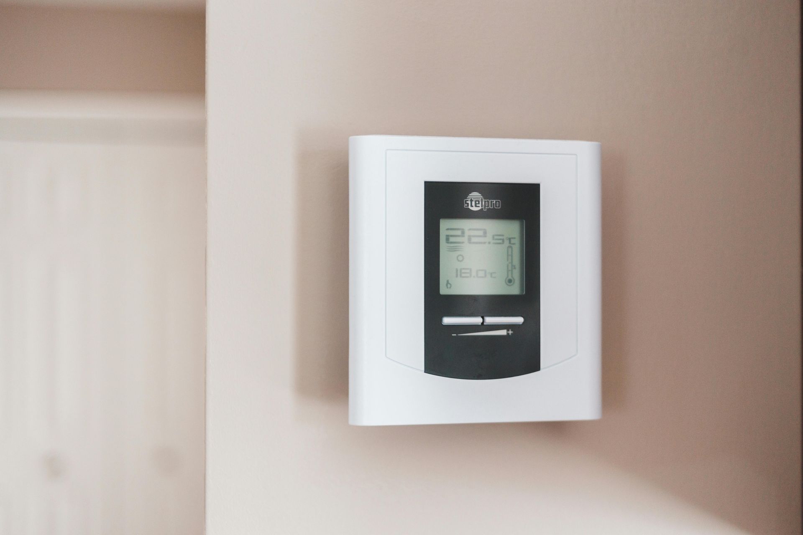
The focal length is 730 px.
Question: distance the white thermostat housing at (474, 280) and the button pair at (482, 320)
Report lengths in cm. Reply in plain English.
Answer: I get 1.8 centimeters.

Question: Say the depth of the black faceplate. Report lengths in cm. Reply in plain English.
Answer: Roughly 31.5 centimeters from the viewpoint.

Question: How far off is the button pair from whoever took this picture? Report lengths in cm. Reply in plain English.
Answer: Roughly 31.6 centimeters from the viewpoint.

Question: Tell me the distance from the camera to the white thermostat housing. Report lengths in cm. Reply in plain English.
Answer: It's about 31.9 centimeters away.

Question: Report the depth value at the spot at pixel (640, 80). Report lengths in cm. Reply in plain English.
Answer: About 35.3 centimeters from the camera.

